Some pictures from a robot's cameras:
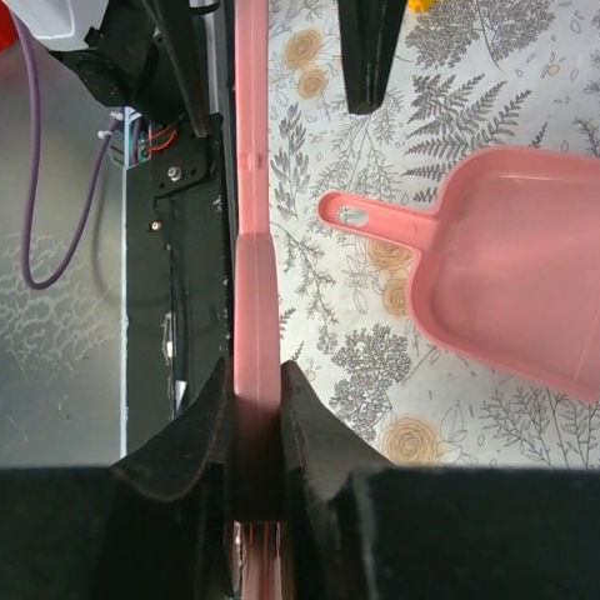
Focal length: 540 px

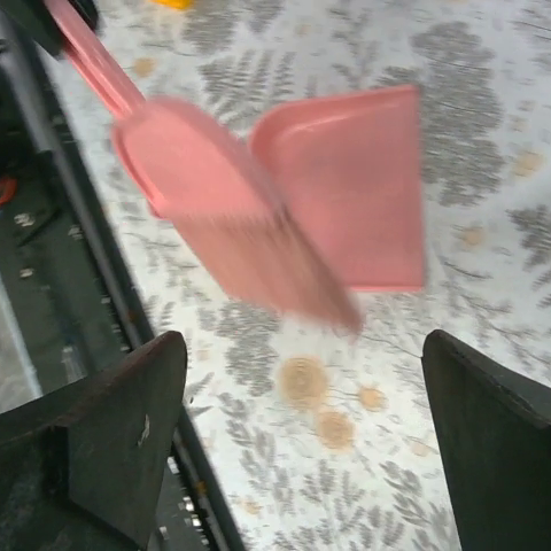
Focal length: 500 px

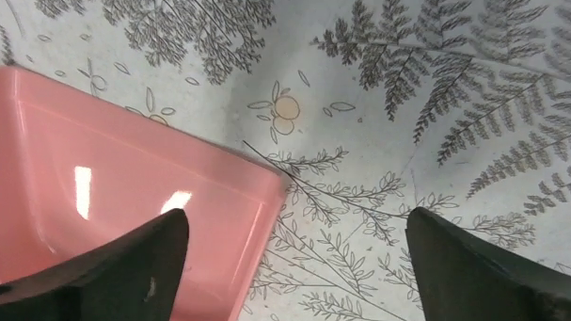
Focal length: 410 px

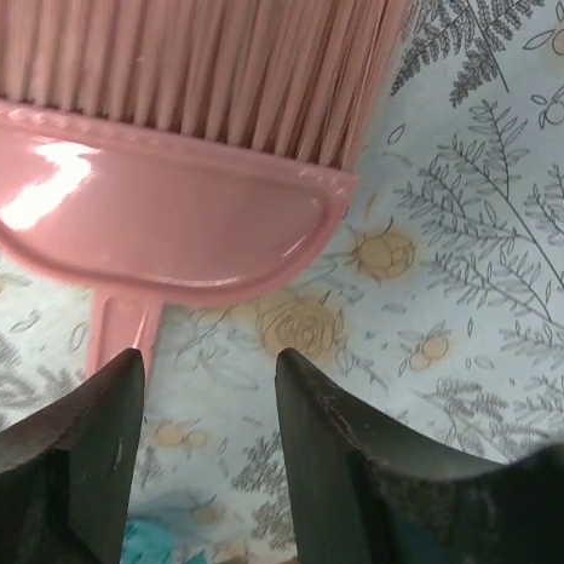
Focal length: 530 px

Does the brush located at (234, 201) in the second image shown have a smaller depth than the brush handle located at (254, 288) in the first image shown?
no

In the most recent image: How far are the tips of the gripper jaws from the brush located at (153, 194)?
roughly 53 mm

